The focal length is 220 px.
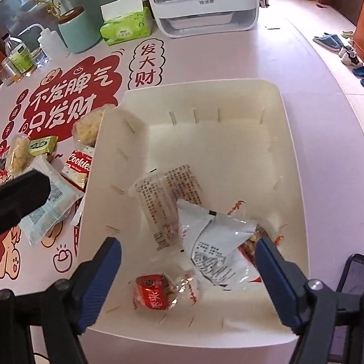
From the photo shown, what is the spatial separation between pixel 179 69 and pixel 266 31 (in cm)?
26.5

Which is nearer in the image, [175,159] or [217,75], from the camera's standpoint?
[175,159]

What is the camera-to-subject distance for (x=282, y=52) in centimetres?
39.3

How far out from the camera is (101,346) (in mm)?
247

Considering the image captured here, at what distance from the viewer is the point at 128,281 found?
0.28m

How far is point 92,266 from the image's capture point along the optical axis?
0.09 metres

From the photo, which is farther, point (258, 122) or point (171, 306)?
point (258, 122)

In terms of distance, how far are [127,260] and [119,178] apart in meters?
0.12

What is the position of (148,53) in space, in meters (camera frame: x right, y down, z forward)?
(-0.083, -0.311, 0.462)

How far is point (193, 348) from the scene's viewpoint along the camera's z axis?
23.0cm

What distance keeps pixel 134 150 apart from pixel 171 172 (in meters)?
0.10

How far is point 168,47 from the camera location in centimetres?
45.6

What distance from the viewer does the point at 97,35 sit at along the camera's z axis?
0.53 metres

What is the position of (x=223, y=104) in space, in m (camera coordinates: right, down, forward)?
(0.061, -0.115, 0.309)

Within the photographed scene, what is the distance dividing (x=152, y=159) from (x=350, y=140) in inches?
13.48

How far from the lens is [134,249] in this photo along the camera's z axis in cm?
29.5

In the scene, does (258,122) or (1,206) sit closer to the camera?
(1,206)

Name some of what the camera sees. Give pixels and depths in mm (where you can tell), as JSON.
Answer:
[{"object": "pale blue packet", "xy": [51, 208], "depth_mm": 307}, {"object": "white pouch", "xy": [216, 244], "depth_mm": 208}, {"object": "white bin", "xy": [205, 96], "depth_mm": 298}, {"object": "phone", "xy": [359, 276], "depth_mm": 206}, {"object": "clear printed packet", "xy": [166, 193]}, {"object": "small red-wrapped snack", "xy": [153, 294], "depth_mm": 238}]
